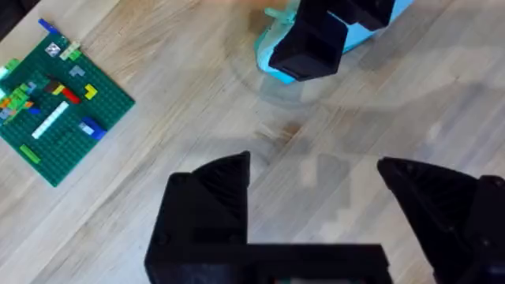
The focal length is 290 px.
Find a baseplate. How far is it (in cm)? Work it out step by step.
Pixel: (64, 144)
Endpoints: (14, 148), (93, 64)
Size in pixels = √((93 − 14)² + (148 − 64)²) = 115 px
True size ≈ 15.8 cm
Depth = focal length × true size / size in pixels = 290 × 15.8 / 115 = 39.8 cm
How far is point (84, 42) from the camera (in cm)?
41.5
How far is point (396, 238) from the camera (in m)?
0.384
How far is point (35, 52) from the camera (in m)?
0.411
